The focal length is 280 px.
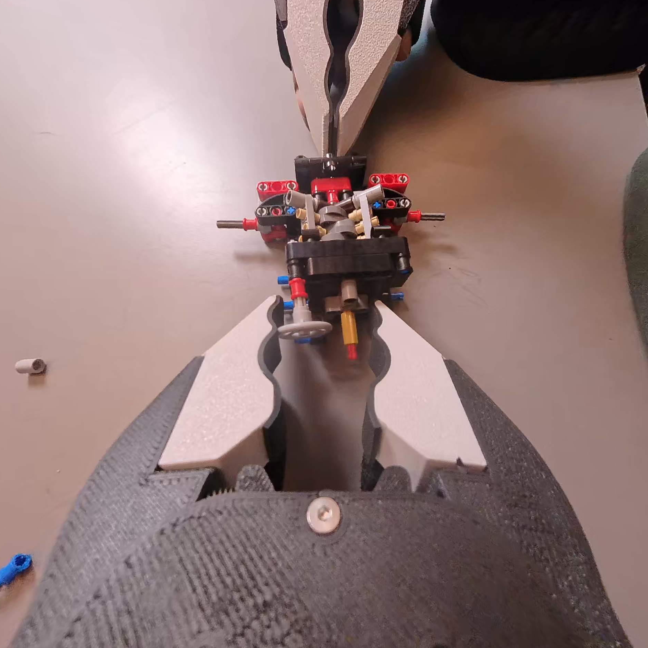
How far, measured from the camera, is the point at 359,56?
5.54 inches

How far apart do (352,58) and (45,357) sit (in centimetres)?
22.4

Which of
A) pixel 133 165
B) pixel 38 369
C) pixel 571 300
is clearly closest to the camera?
pixel 38 369

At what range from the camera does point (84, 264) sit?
167 millimetres

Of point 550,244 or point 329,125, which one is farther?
point 550,244

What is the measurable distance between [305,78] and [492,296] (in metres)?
0.161

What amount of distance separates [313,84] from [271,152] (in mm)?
62

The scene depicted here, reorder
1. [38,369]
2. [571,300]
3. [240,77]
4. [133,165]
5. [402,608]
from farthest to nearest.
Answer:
[240,77]
[133,165]
[571,300]
[38,369]
[402,608]

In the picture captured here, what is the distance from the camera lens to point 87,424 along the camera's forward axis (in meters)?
0.141

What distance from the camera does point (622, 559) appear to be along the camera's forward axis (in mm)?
129

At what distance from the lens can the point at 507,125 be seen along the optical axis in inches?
8.36

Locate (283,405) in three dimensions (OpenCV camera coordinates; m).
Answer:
(-0.021, 0.044, 0.147)

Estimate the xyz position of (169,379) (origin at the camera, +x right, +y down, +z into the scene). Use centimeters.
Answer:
(-8.3, 3.0, 14.9)

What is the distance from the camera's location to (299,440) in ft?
0.465

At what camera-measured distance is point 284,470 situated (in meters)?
0.137

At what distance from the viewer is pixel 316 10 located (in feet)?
0.450

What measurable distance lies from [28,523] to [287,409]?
126mm

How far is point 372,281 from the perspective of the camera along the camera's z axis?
0.127m

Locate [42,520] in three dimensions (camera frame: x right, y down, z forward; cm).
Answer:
(-13.0, 9.1, 12.8)

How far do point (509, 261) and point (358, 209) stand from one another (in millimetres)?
108

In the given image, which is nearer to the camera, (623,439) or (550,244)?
(623,439)

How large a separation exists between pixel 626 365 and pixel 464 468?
0.567 ft
